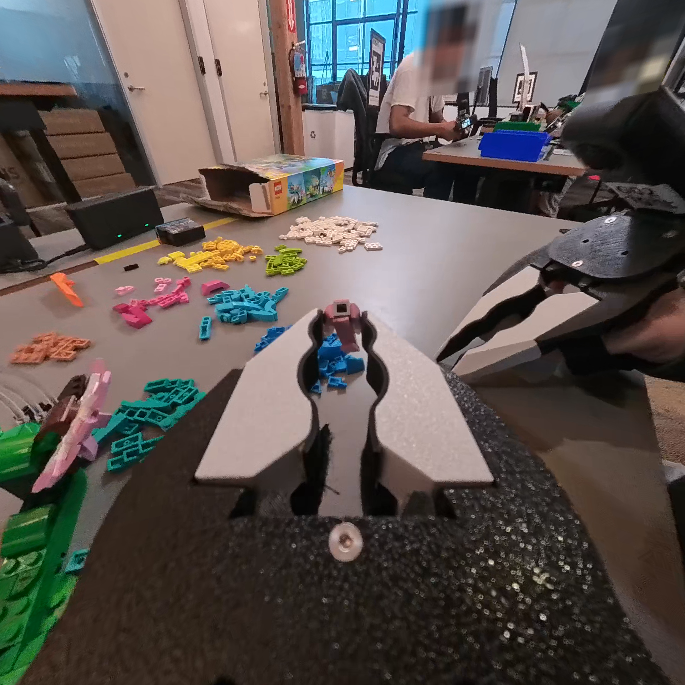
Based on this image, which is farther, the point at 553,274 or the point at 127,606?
the point at 553,274

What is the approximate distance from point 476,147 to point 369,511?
2.197 m

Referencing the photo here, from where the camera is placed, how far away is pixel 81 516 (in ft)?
0.500

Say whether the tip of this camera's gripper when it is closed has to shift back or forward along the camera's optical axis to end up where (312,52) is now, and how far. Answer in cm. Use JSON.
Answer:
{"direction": "forward", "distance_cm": 462.0}

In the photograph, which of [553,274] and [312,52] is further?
[312,52]

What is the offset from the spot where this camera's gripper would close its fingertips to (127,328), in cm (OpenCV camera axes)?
(-20.5, 0.2, 12.3)

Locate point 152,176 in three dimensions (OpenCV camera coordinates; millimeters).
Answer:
(-2259, -1971, 3411)

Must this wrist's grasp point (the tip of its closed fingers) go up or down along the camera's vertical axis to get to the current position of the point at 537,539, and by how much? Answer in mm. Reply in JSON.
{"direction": "down", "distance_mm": 52}

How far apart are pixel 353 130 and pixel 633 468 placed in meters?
5.014

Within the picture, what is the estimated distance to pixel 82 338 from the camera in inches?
10.34

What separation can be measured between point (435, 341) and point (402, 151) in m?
1.954

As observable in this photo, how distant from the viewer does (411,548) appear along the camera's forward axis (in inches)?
1.93

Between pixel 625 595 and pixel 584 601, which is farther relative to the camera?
pixel 625 595

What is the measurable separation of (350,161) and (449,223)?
456.2 cm

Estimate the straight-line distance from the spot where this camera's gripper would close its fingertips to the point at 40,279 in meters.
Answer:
0.416

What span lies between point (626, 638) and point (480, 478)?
0.091 feet

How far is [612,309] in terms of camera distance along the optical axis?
0.540 feet

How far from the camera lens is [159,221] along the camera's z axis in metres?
0.489

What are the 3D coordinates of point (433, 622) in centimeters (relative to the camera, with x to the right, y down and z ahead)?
(1.3, 4.0, 4.1)

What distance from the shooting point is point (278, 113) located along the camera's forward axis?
4535 millimetres

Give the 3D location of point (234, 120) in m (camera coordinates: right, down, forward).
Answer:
(-1.492, -3.085, 3.986)

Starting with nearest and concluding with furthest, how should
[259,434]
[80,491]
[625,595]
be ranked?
[259,434]
[625,595]
[80,491]

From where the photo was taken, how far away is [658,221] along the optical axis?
175 millimetres

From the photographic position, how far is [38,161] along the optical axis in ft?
8.803

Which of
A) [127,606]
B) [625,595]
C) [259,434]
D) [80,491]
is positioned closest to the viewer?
[127,606]

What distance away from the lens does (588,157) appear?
160 millimetres

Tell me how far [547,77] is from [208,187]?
621.5 cm
